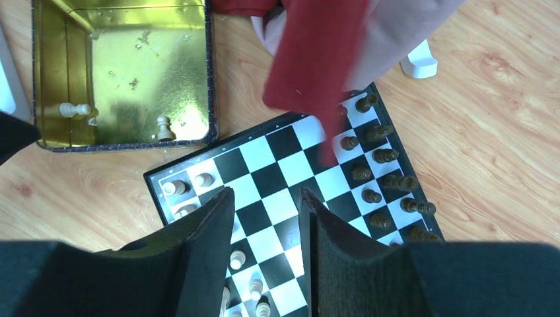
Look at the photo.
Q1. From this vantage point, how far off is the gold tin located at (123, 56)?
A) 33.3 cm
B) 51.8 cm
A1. A

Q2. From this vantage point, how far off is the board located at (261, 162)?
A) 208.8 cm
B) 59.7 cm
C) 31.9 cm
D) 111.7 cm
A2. C

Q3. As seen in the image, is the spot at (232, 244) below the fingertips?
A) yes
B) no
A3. A

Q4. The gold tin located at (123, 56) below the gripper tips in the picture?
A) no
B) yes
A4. A

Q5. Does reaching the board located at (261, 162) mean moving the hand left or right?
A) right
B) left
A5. B

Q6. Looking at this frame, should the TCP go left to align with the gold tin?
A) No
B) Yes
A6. B

